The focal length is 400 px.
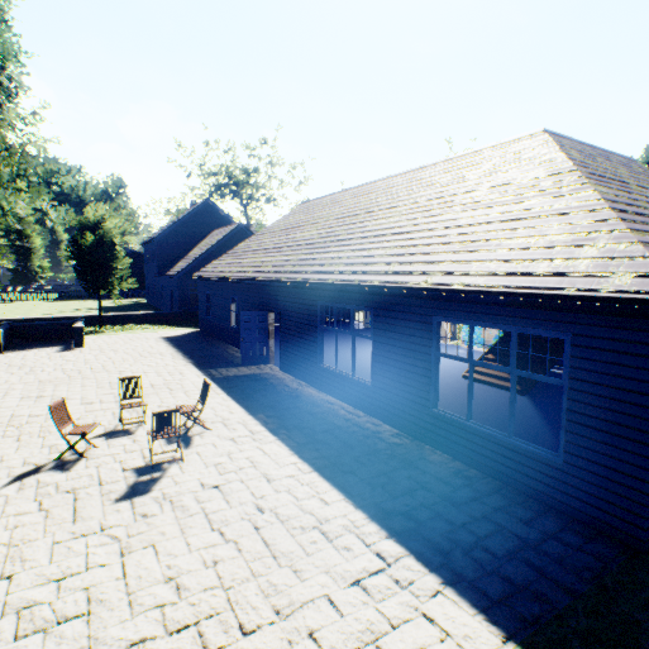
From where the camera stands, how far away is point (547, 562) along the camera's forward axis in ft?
17.1

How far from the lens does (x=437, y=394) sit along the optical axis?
8570mm

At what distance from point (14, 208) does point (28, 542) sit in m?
91.4

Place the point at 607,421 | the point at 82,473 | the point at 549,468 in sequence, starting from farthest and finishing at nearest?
the point at 82,473, the point at 549,468, the point at 607,421

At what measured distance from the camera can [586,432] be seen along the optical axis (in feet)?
19.1

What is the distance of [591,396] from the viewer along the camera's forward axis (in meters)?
5.73

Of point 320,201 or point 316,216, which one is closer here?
point 316,216

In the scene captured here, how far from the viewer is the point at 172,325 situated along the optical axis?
28.7m

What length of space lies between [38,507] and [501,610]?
6906 millimetres

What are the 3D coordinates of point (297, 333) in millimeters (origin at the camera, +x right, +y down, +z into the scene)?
(-890, 287, 14145)

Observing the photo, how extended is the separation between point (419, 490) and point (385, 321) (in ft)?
13.4

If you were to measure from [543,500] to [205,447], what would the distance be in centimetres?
659

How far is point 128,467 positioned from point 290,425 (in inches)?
141

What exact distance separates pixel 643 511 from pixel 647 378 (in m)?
1.80

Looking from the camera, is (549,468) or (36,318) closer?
(549,468)

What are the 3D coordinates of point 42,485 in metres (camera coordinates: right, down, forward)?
(-4.94, 2.82, 7.45)

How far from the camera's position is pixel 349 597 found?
15.6ft

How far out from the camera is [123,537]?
596 centimetres

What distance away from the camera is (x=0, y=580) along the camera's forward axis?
5.21m

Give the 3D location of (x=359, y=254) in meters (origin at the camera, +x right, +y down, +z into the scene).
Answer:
(1.07, -2.06, 11.84)

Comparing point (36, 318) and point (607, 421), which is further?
point (36, 318)

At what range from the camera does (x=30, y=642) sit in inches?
171

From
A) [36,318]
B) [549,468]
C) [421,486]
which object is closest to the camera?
[549,468]
